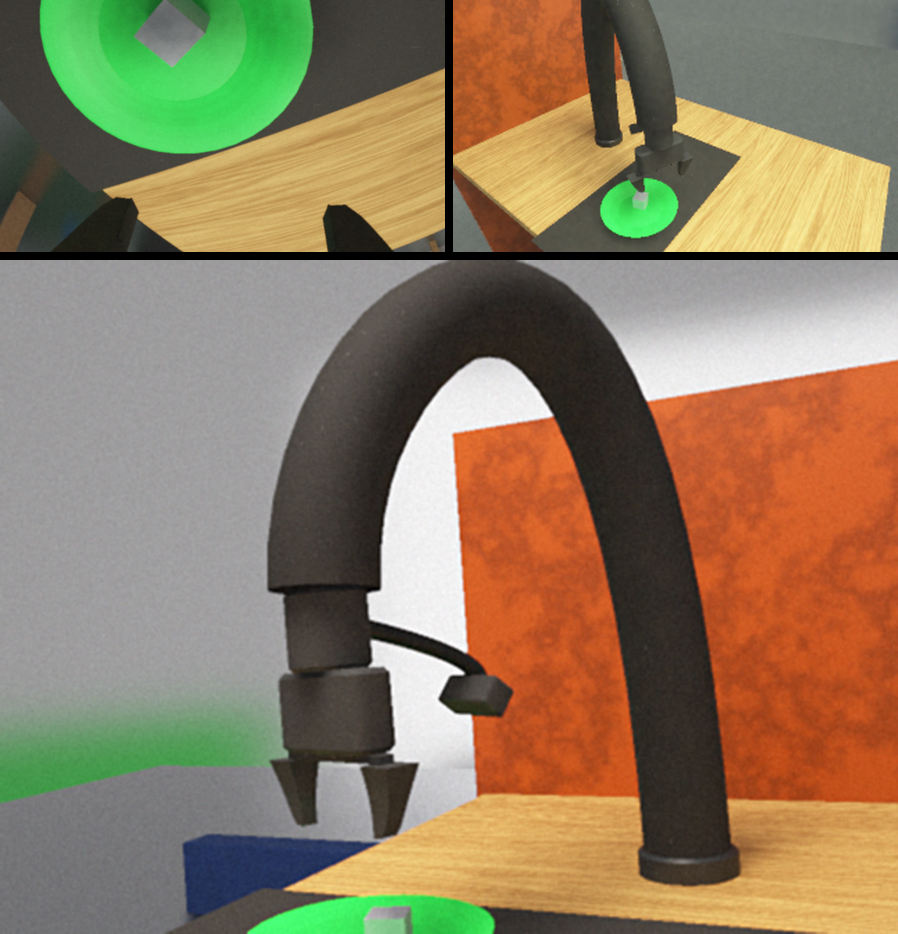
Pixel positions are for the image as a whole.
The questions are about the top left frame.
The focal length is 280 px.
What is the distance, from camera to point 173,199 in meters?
0.304

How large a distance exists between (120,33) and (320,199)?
0.263 m

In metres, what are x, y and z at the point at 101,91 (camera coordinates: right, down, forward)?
(-0.092, -0.025, 0.196)

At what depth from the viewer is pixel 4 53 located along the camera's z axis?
0.617 ft

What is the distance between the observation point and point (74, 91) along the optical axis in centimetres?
18.9

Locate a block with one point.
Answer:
(173, 28)

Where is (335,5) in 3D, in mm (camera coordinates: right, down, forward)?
(73, -78, 156)

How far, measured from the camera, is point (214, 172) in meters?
0.269

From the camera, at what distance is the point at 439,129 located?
0.220m

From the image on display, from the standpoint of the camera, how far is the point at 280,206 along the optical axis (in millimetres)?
304

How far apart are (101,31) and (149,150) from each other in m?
0.119

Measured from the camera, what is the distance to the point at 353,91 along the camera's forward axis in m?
0.197

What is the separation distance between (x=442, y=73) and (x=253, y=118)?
171 mm

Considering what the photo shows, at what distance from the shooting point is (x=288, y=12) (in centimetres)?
14.7

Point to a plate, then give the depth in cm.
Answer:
[219,68], 18.8 cm

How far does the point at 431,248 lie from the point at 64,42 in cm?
289.3
